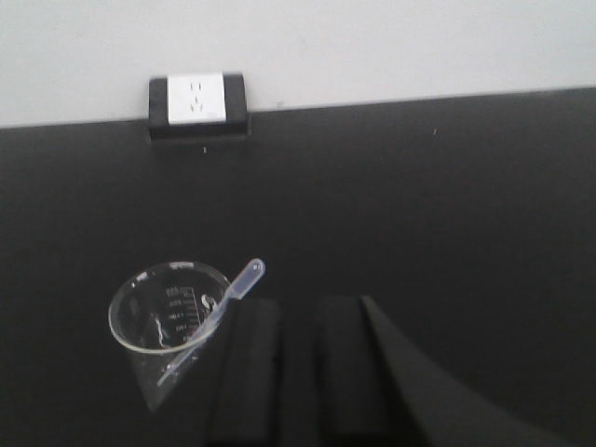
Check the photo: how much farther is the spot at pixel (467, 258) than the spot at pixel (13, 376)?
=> 9.3 cm.
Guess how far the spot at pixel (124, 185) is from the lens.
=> 60.1 cm.
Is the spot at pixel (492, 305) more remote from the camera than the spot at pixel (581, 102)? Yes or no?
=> No.
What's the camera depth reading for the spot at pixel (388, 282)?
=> 44.0 cm.
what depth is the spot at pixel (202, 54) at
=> 72.1 cm.
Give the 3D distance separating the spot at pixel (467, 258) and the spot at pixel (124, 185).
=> 42.6 cm.
